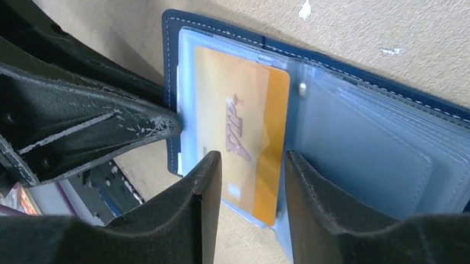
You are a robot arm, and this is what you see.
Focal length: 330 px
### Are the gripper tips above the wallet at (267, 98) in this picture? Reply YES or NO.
NO.

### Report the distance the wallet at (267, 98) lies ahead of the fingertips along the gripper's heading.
The wallet at (267, 98): 1.8 centimeters.

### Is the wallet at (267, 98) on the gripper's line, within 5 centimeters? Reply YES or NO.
YES

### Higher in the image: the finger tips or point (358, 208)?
In the image, the finger tips appear higher than point (358, 208).

